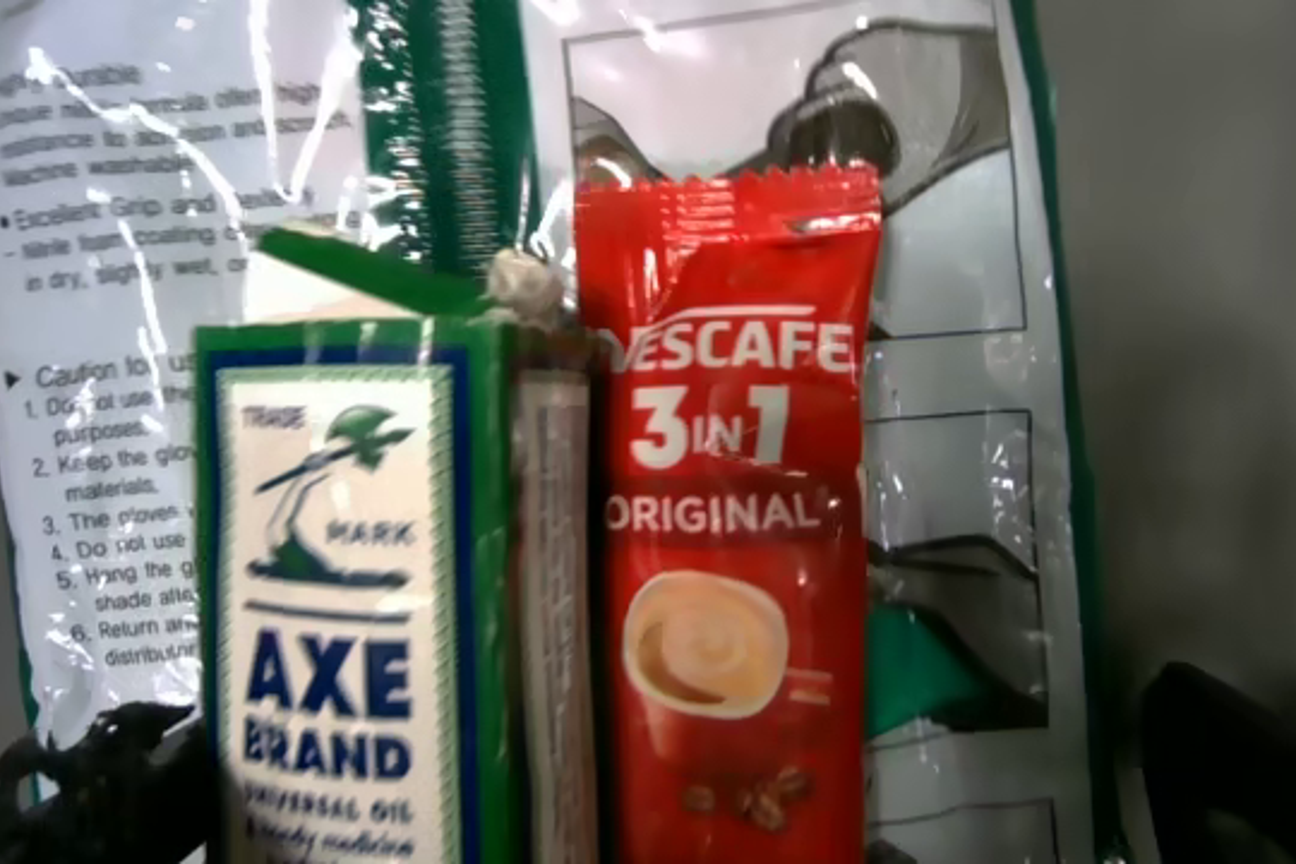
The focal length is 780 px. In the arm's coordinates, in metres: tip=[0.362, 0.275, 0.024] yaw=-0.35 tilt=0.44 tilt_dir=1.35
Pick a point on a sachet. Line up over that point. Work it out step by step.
Sachet: at (733, 502)
Going straight down, the gripper lands at: (737, 709)
Offset right in the image ≈ 0.001 m
Offset up in the image ≈ 0.027 m
Image right, in the arm's axes = (cos(yaw), sin(yaw)) = (cos(-0.35), sin(-0.35)) = (0.939, -0.343)
Image up, in the arm's axes = (-sin(yaw), cos(yaw)) = (0.343, 0.939)
Move = offset right · image right + offset up · image up = 0.001 · (0.939, -0.343) + 0.027 · (0.343, 0.939) = (0.010, 0.025) m
Target = tip + move = (0.362, 0.275) + (0.010, 0.025) = (0.372, 0.300) m
Distance to move = √(0.010² + 0.025²) = 0.027 m
Lined up to begin with (within 0.02 m)? 0.027 ≥ 0.02, so no
